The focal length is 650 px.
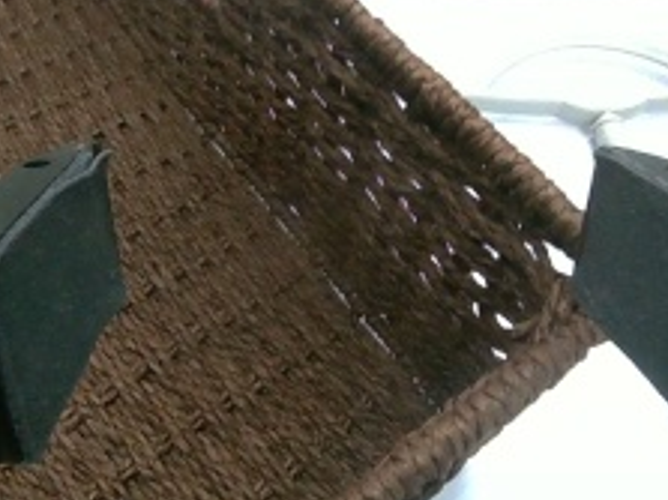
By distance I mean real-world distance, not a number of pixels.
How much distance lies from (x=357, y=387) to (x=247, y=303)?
0.165ft

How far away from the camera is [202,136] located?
0.905 ft

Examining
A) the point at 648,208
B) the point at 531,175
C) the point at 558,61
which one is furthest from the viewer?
the point at 558,61

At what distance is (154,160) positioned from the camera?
26.7 centimetres

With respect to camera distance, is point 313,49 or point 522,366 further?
point 313,49

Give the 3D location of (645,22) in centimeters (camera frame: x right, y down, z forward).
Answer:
(15.9, -11.6, 33.5)

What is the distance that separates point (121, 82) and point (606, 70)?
0.228m

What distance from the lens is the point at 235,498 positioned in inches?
8.03

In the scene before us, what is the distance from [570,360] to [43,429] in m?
0.079

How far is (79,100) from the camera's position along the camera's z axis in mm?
280

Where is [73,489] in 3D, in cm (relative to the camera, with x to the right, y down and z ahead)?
(-8.2, 7.5, 20.1)

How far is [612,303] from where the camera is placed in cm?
9.8

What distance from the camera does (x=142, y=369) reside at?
22.2 cm

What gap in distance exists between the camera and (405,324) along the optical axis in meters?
0.211

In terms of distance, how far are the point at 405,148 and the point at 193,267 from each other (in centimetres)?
11.6

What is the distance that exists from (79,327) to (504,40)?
283mm

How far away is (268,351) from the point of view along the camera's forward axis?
0.754 ft

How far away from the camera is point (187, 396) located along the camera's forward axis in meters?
0.219

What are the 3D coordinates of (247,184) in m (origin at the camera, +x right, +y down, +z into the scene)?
(-0.036, -0.027, 0.266)

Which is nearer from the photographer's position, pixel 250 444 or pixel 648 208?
pixel 648 208

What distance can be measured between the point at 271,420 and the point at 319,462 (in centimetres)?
2.1

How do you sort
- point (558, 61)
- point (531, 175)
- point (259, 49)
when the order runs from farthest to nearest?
1. point (558, 61)
2. point (259, 49)
3. point (531, 175)

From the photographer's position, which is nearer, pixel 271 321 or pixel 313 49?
pixel 313 49
